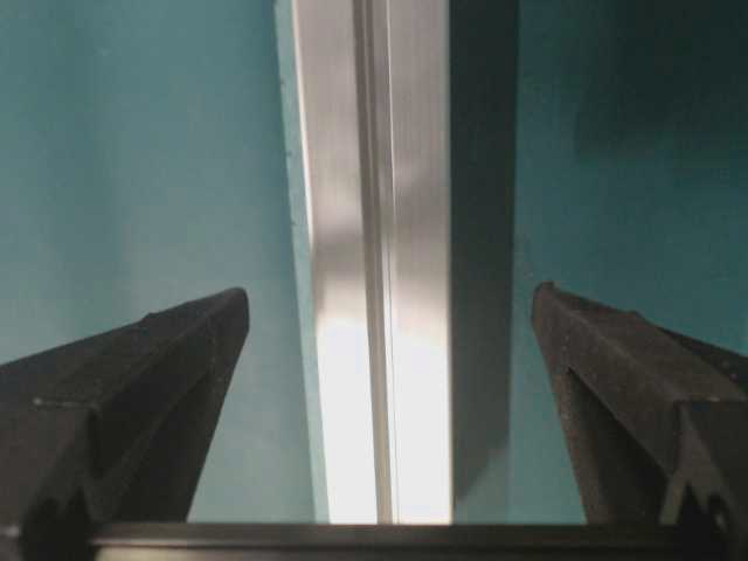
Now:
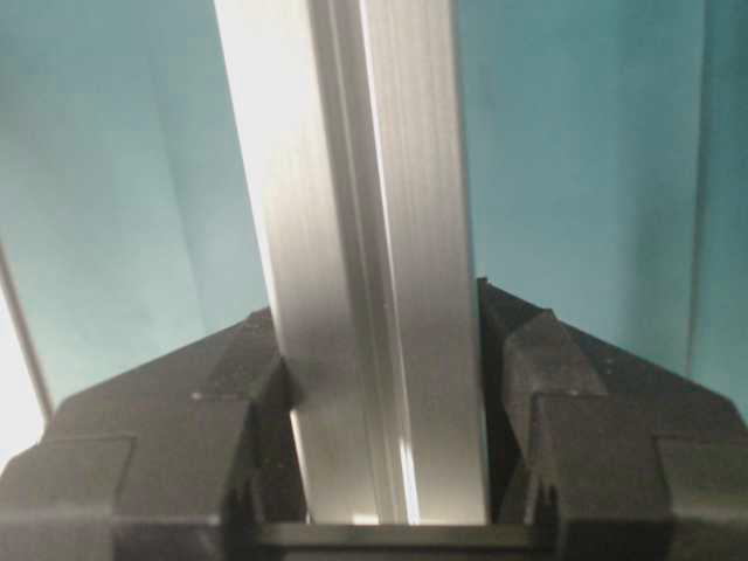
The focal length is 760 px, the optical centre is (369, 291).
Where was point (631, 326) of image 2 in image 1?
out of view
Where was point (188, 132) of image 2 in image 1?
out of view
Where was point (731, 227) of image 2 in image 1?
out of view
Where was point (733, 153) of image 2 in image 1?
out of view
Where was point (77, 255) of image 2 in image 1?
out of view
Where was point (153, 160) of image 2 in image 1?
out of view
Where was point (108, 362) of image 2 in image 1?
out of view
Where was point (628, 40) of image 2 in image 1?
out of view
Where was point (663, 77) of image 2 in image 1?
out of view
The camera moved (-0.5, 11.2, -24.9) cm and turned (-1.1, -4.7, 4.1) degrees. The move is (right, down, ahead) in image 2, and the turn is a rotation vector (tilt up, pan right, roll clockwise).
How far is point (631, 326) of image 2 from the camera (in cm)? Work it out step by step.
Same point in image 1: out of view, so can't triangulate
Depth by eye ≈ 49.8 cm
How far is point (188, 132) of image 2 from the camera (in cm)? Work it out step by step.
Same point in image 1: out of view, so can't triangulate
Depth by eye ≈ 48.3 cm
